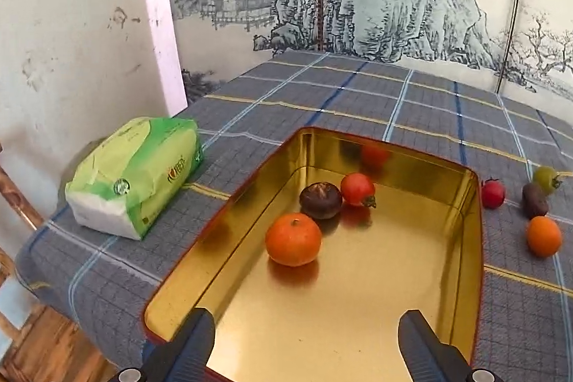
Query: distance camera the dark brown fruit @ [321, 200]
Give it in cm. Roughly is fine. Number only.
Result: 26
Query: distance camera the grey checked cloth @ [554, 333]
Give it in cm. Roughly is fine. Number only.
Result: 19
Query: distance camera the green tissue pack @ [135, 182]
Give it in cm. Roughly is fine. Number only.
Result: 25
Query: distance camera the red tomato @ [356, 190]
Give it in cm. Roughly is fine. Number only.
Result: 27
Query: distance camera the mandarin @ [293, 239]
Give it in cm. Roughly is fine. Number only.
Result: 22
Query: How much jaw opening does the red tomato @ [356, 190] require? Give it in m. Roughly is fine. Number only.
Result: 0.03
